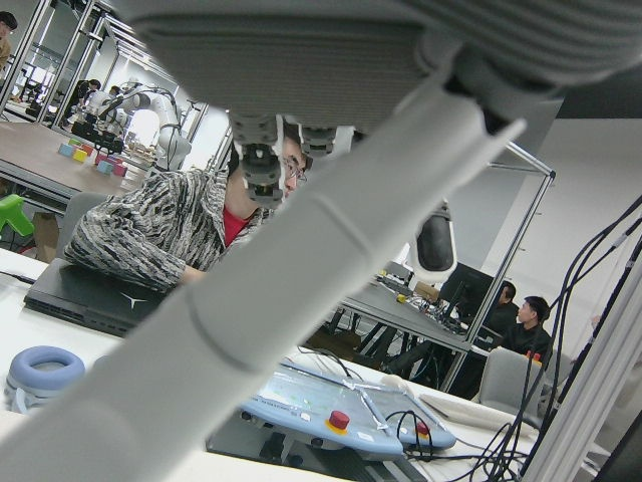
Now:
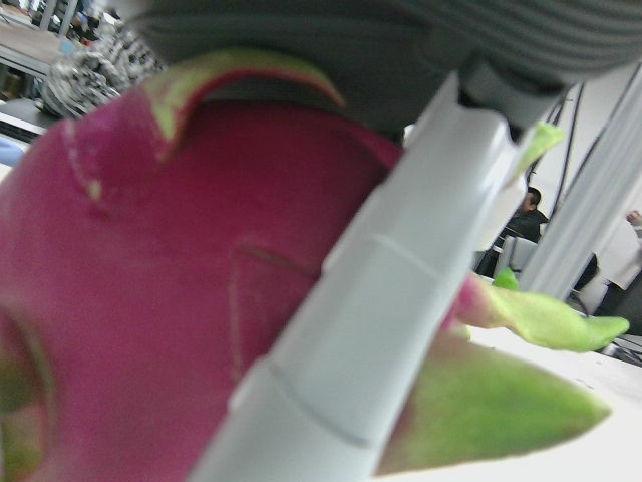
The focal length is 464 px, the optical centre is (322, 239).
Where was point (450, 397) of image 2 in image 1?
out of view
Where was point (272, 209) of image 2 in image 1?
out of view
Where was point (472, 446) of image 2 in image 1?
out of view
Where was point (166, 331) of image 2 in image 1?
out of view
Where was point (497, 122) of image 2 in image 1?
moved
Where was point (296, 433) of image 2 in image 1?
out of view
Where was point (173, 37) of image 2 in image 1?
on the gripper
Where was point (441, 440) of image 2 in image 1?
out of view
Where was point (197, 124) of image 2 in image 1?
out of view
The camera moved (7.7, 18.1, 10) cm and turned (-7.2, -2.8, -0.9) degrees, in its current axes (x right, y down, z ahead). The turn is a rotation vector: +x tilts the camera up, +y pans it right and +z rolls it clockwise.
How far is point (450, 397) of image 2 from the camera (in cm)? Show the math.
In image 1: out of view, so can't triangulate
Depth by eye ≈ 8.8 cm
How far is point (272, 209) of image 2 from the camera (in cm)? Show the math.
In image 1: out of view, so can't triangulate
Depth by eye ≈ 8.3 cm
